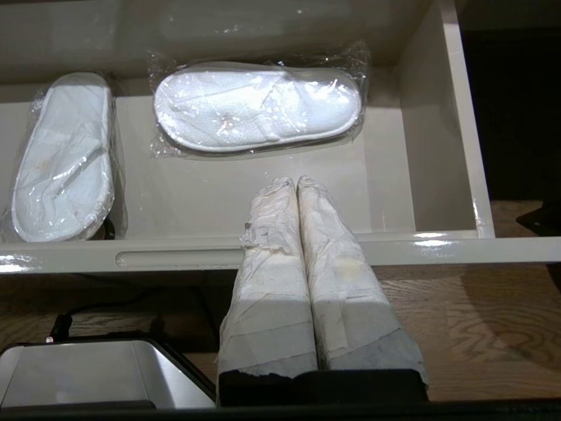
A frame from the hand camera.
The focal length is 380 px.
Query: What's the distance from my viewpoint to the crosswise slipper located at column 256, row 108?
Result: 0.505 m.
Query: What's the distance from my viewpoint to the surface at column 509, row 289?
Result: 0.874 m.
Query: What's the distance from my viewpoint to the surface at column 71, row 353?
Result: 0.583 m.
